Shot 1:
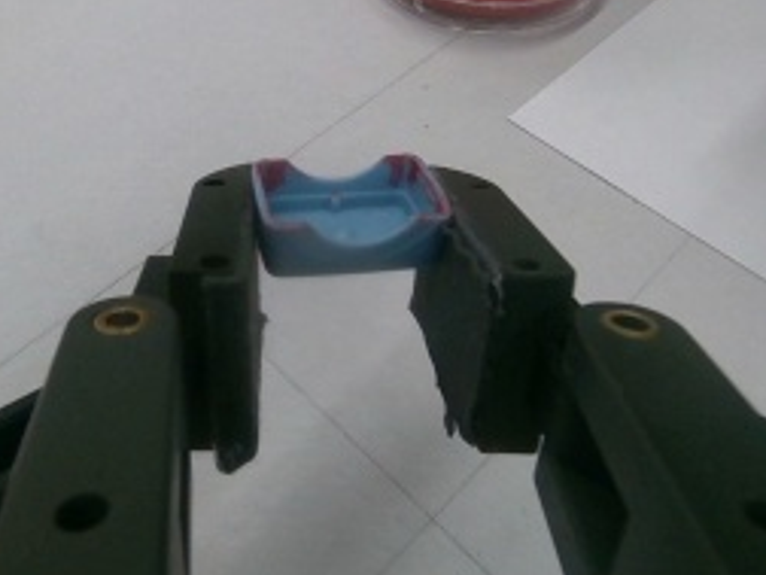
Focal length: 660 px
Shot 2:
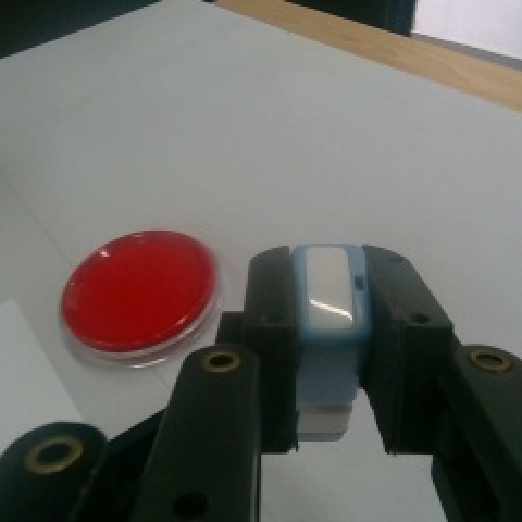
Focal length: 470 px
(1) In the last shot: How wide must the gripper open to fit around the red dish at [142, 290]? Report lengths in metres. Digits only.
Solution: 0.076
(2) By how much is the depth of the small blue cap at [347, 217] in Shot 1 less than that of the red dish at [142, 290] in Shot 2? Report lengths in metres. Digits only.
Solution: 0.149
